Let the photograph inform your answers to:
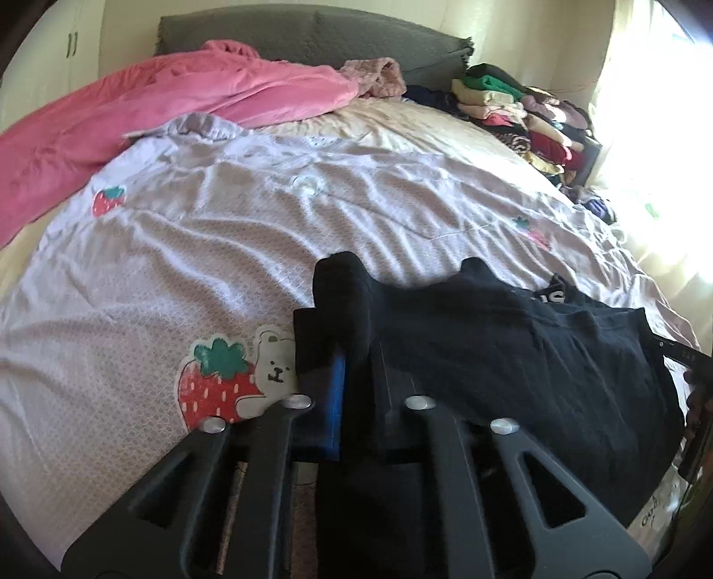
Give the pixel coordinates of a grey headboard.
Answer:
(311, 35)

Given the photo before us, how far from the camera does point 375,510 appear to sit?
0.085m

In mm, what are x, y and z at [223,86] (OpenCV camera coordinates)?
(-289, -428, 431)

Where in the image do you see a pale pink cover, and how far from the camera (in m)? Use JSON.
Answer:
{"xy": [232, 276], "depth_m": 0.172}

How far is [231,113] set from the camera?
1.498 ft

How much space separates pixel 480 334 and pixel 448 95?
5.913 ft

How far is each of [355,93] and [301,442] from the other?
100.8cm

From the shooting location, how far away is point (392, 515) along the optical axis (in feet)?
0.268

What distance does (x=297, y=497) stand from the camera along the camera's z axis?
95mm

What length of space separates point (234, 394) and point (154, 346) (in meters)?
0.059

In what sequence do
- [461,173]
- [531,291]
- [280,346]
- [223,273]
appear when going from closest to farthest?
[280,346] < [223,273] < [531,291] < [461,173]

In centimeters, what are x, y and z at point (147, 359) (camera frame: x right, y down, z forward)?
(-12.0, 4.4, 12.0)

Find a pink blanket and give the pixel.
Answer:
(133, 116)

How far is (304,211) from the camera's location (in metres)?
0.233

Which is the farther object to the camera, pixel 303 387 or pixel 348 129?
pixel 348 129

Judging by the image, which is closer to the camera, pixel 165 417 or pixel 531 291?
pixel 165 417

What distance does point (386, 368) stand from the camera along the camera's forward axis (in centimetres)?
10.0

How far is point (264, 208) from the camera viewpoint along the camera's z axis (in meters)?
0.231

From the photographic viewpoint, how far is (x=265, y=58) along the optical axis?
1.191 meters

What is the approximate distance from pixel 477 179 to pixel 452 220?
19.9cm

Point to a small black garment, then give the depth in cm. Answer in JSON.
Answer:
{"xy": [512, 351], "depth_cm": 14.9}
